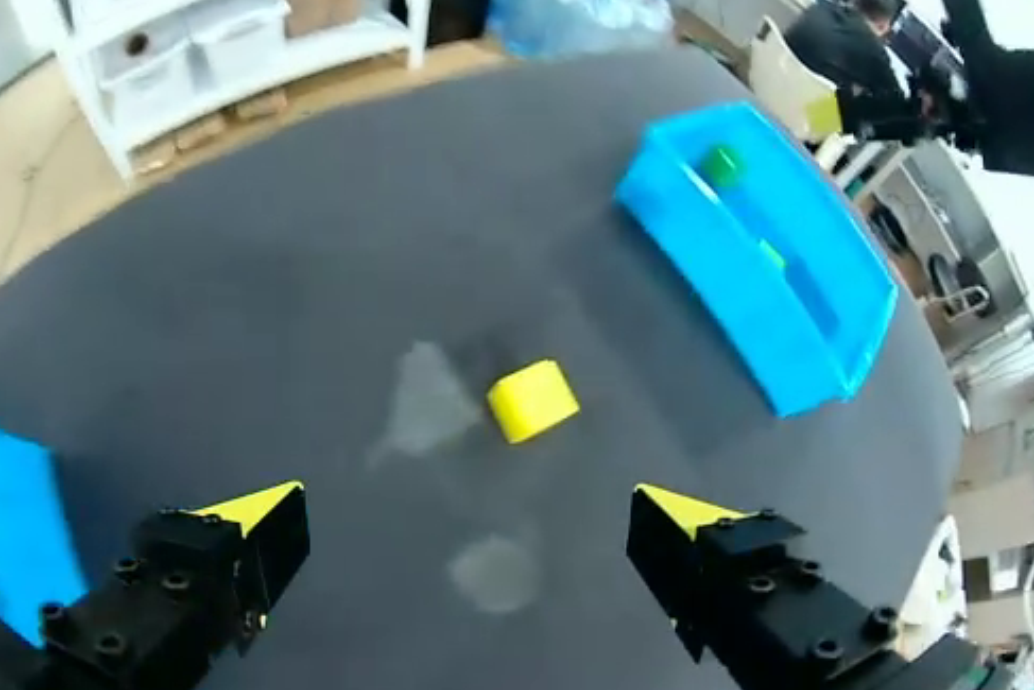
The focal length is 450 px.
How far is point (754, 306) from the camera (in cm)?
25.4
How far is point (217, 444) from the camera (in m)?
0.217
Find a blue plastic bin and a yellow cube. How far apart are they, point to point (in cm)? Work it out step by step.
Blue plastic bin: at (750, 274), depth ~ 24.8 cm
Yellow cube: at (533, 398), depth ~ 22.1 cm
Offset in the image plane ~ 16.6 cm
Depth offset = 24.8 - 22.1 = 2.7 cm
Straight-line distance = sqrt(offset in the image plane**2 + depth offset**2) = sqrt(16.6**2 + 2.7**2) = 16.8 cm
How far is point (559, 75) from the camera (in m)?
0.401
